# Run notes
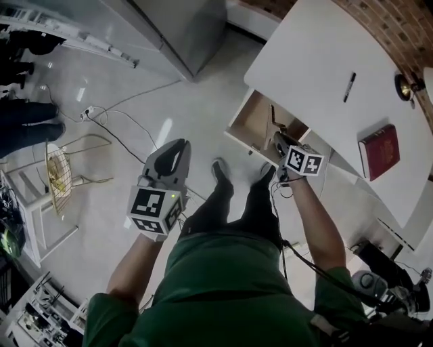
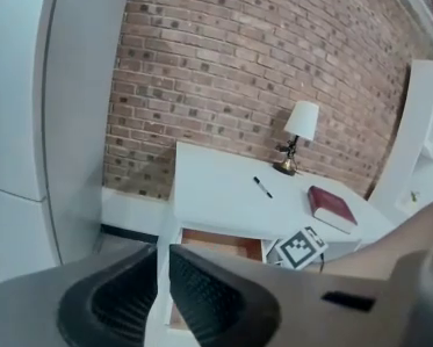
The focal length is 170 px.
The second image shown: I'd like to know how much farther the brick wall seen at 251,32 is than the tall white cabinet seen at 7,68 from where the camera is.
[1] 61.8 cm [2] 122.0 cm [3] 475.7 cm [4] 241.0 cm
1
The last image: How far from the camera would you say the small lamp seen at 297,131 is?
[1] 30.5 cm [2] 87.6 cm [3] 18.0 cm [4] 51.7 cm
2
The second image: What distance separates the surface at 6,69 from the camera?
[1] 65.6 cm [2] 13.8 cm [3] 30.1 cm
2
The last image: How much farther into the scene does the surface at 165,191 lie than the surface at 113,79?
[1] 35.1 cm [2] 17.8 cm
1
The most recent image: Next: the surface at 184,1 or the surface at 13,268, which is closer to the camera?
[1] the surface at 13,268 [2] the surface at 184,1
1
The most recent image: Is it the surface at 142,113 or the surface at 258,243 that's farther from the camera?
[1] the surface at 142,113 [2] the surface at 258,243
1
